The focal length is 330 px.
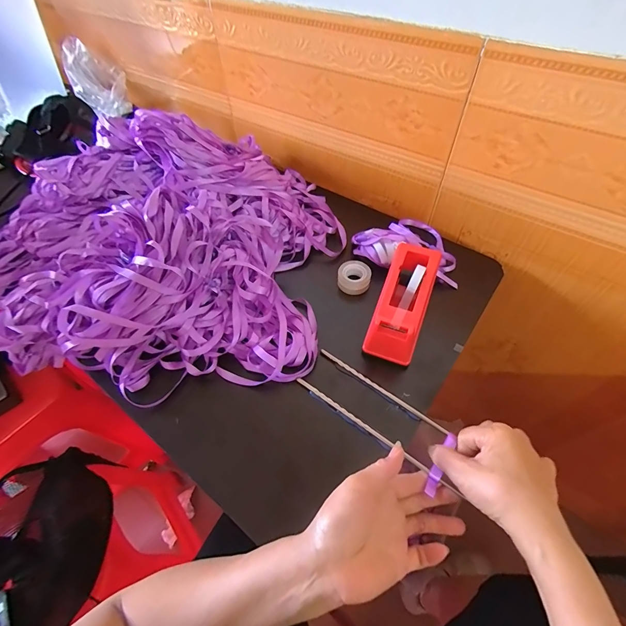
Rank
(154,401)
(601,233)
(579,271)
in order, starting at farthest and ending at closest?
(579,271) → (601,233) → (154,401)

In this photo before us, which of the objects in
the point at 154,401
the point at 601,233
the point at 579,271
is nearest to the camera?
the point at 154,401

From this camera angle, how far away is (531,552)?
0.813 feet

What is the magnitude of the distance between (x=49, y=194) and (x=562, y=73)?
69.0 centimetres

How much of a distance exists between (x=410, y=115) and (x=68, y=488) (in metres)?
0.828

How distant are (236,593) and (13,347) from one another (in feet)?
1.356

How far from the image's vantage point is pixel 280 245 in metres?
0.491

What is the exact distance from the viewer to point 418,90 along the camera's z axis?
454 millimetres

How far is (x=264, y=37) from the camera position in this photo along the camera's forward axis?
21.29 inches

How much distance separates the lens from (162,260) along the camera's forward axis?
400mm

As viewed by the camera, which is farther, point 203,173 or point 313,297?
point 313,297

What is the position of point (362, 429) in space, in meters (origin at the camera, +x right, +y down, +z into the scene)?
(0.056, 0.130, 0.370)

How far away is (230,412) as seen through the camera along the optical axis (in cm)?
39.7

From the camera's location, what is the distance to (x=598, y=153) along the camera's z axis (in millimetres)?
383

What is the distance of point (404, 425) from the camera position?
378 mm

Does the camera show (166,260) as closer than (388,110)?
Yes

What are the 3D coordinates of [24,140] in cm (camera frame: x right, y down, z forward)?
(-63.6, -38.1, 73.1)

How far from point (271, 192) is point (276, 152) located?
21.1cm

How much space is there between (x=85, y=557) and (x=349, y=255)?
659 mm

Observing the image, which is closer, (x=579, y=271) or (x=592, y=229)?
(x=592, y=229)

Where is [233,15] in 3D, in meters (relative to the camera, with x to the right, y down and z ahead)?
(-0.132, -0.490, 0.547)

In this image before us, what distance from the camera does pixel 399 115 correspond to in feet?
1.606

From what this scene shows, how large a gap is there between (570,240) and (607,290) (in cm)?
9.3
